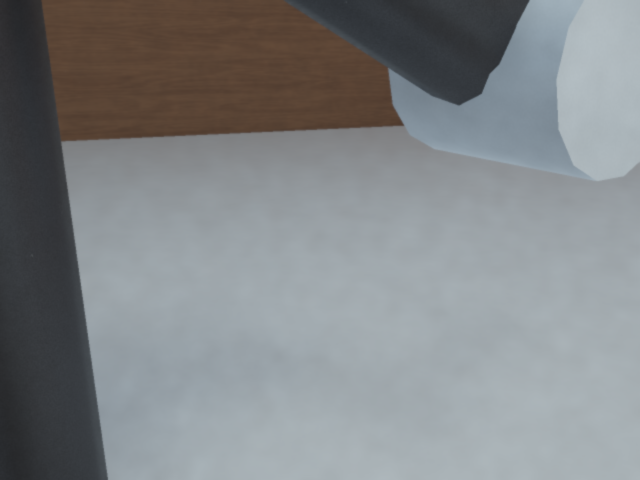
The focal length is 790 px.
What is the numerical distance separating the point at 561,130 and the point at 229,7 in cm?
243.4

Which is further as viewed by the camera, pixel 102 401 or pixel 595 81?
pixel 102 401

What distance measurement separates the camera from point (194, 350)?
95.6 centimetres

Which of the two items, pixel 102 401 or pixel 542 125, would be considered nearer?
pixel 542 125

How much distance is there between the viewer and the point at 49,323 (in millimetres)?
298

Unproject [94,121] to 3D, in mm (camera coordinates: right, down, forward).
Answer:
(-708, -372, 2494)

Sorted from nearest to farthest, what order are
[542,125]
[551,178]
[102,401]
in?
1. [542,125]
2. [102,401]
3. [551,178]

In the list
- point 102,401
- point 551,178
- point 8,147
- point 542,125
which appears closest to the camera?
point 8,147

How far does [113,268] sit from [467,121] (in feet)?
3.251

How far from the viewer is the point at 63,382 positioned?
308 mm

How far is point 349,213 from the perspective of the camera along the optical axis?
5.407ft

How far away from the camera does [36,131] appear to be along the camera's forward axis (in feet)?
0.927

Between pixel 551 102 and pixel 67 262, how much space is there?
0.196m

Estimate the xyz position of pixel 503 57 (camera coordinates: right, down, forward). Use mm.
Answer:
(74, -74, 322)

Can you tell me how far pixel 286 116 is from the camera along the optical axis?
2797 mm

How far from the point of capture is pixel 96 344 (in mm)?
966

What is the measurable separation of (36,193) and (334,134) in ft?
8.216

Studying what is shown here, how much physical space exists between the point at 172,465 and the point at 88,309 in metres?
0.424

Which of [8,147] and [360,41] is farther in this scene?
[360,41]

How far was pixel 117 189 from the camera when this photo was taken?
5.955 ft

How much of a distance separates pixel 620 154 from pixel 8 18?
24.7 cm

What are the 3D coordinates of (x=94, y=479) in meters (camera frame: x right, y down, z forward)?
(-0.094, 0.100, 0.332)

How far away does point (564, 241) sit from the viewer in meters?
1.478
